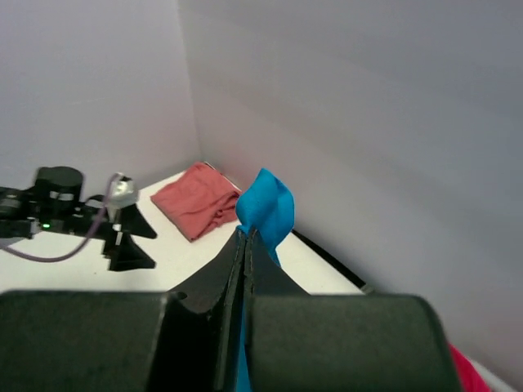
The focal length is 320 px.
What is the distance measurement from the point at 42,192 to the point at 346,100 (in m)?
0.553

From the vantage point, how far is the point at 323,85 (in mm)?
631

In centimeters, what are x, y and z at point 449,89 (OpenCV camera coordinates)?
(26.7, -15.9, 45.2)

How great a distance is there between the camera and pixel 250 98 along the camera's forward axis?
0.833 meters

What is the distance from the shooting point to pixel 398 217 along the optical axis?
62.2 centimetres

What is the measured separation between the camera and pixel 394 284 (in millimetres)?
712

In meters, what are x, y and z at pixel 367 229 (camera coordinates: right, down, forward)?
(0.235, 0.062, 0.706)

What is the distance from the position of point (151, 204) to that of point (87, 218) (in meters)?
0.471

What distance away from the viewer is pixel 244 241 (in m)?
0.124

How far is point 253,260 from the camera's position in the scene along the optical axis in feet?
0.335

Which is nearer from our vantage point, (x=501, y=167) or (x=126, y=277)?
(x=501, y=167)

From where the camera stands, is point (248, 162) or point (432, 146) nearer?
point (432, 146)

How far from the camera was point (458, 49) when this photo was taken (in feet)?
1.386

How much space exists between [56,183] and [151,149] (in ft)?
1.904

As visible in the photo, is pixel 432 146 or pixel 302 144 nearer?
pixel 432 146

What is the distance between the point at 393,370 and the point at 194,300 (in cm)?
4.9

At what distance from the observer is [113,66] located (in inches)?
34.14

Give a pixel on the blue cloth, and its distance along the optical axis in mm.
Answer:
(264, 207), 149 mm
